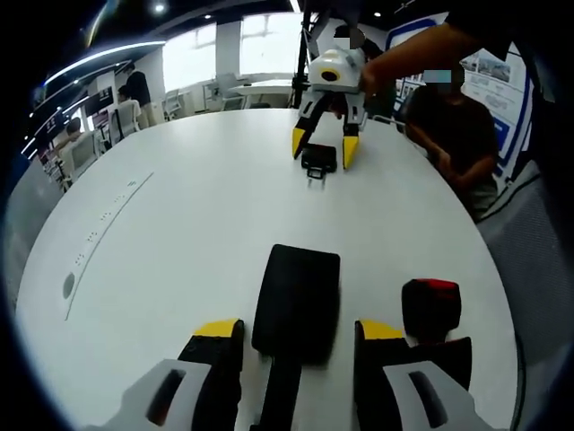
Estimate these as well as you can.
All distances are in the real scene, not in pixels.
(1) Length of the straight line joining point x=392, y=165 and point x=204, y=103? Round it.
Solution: Approximately 184 inches.
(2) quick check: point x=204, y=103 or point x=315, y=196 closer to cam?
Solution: Point x=315, y=196.
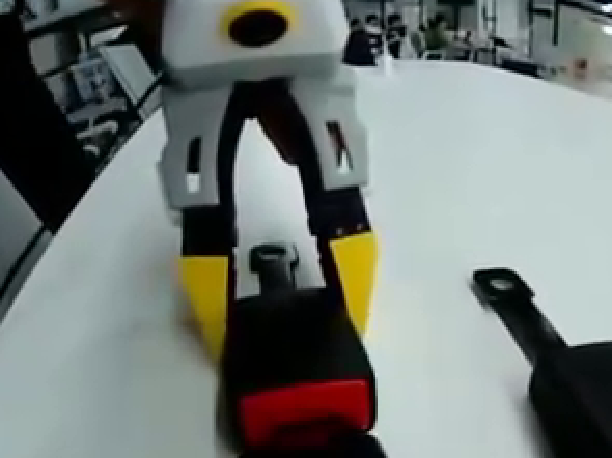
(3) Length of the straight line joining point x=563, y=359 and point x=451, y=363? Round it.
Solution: Approximately 2 inches.
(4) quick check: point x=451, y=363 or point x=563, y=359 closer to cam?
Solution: Point x=563, y=359.
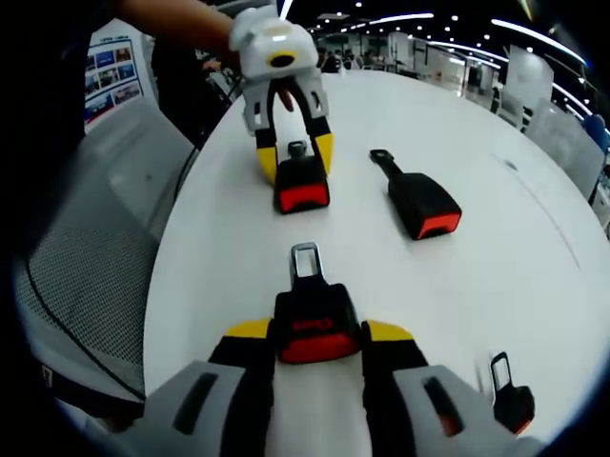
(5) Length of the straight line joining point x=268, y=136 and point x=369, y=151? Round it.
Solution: Approximately 6 inches.
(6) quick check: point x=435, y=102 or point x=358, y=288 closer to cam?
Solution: Point x=358, y=288.
